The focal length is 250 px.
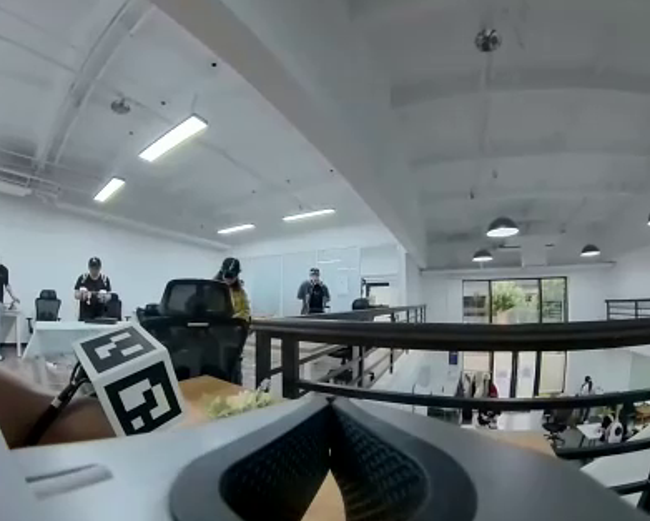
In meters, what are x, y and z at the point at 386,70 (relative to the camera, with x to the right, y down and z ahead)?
(0.713, -2.309, 2.649)

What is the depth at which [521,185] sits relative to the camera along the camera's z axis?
474.8 cm

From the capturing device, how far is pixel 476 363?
22.957 ft

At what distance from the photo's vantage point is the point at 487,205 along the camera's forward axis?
18.041 feet

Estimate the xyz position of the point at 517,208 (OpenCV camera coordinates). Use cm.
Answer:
(484.3, -140.0, 538.6)

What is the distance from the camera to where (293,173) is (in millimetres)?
5188

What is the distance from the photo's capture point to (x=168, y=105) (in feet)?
9.76

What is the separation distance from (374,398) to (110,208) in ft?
20.97

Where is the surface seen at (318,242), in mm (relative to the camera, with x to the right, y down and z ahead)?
(-161, -442, 6033)

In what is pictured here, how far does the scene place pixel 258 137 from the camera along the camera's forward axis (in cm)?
393.4

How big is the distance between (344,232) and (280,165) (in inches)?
83.15

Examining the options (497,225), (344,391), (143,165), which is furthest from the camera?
(143,165)

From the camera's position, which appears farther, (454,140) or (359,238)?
(359,238)

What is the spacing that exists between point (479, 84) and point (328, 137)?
259.8 cm

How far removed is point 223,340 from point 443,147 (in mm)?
4524

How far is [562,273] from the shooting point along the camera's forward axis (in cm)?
530.6

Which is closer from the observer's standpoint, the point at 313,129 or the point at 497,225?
the point at 313,129

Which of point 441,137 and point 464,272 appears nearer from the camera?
point 441,137

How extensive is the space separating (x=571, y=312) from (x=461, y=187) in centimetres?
456.4

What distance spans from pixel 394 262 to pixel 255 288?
3.40 m

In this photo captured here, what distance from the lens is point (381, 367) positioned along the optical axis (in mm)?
2969

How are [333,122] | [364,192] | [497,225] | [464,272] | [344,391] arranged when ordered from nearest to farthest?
1. [344,391]
2. [333,122]
3. [364,192]
4. [497,225]
5. [464,272]

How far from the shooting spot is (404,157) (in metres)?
4.25
